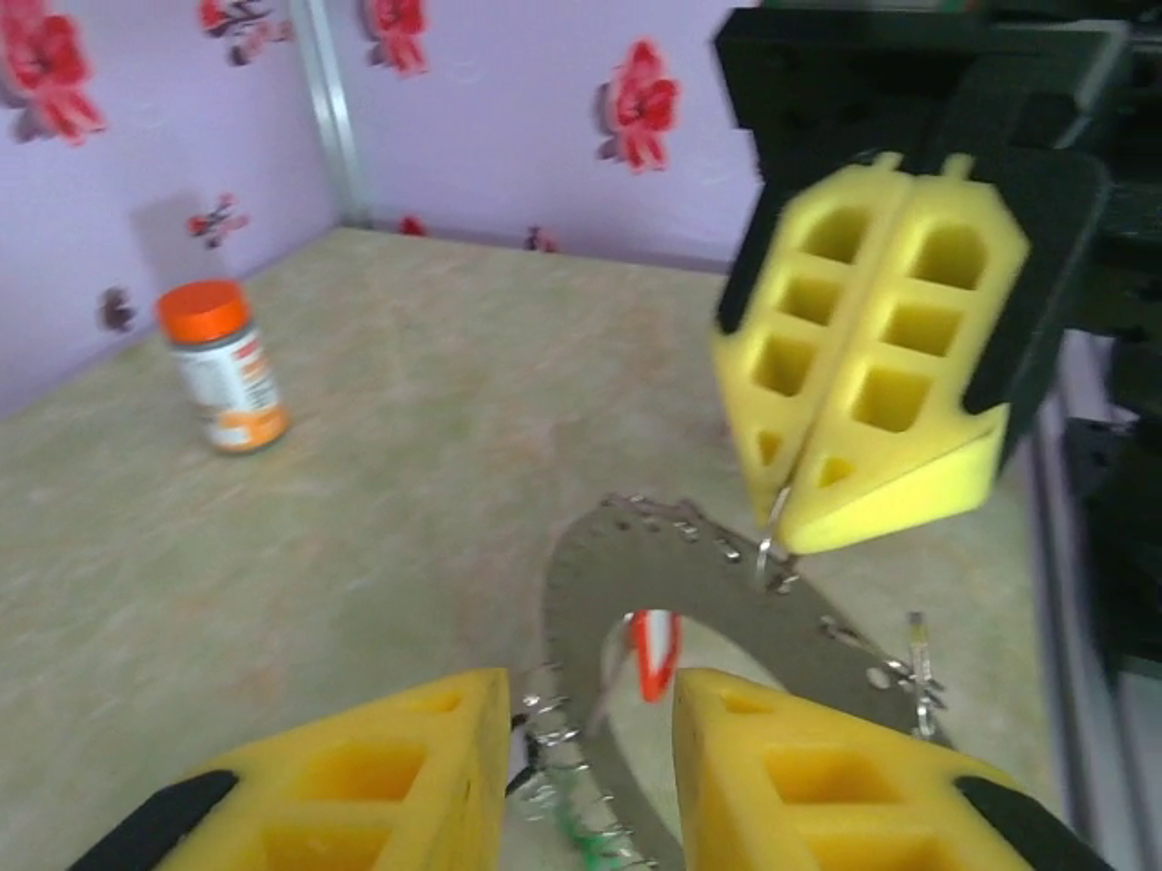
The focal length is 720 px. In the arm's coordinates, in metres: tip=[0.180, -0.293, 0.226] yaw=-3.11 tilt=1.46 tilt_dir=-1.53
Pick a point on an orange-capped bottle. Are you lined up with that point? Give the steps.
Orange-capped bottle: at (227, 363)
Going straight down, the gripper lands: below the image
Gap right in the image: about -0.239 m
Gap up in the image: about 0.328 m
Image right, in the arm's axes = (cos(yaw), sin(yaw)) = (cos(-3.11), sin(-3.11)) = (-1.000, -0.032)
Image up, in the arm's axes = (-sin(yaw), cos(yaw)) = (0.032, -1.000)
Move = gap right * image right + gap up * image up = -0.239 * (-1.000, -0.032) + 0.328 * (0.032, -1.000) = (0.249, -0.320) m
Goal = tip + move = (0.180, -0.293) + (0.249, -0.320) = (0.429, -0.613) m
Distance to move = sqrt(0.249^2 + (-0.320)^2) = 0.405 m
Lined up (within 0.02 m)? 0.405 >= 0.02, so no
